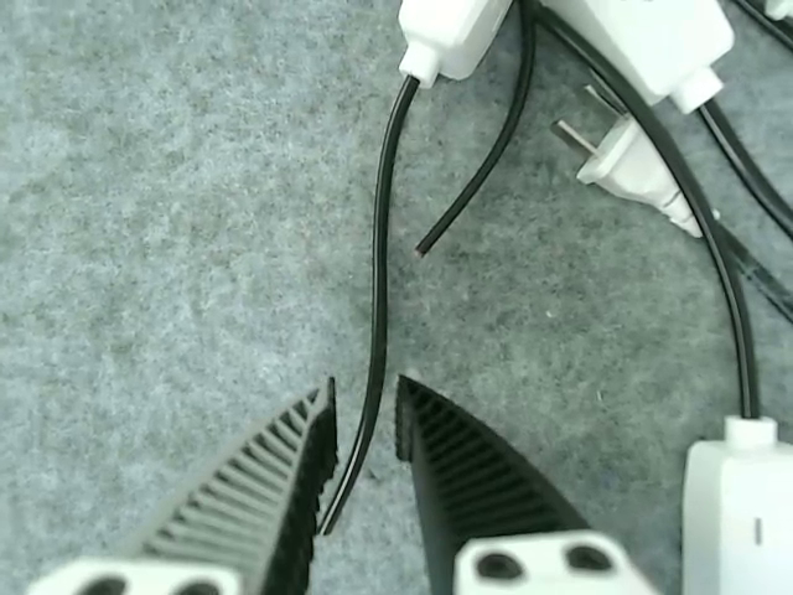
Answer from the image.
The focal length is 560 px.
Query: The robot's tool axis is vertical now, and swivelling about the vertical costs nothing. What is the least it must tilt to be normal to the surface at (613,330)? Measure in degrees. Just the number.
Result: 0
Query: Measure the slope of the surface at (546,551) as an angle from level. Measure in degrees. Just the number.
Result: 70
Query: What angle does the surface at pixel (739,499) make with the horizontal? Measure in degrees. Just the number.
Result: 19
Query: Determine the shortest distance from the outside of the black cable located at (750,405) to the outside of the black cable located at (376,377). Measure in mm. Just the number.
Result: 37
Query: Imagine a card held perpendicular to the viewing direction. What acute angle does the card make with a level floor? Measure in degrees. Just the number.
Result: 1
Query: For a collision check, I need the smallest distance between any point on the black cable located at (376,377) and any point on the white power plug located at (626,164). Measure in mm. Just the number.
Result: 38
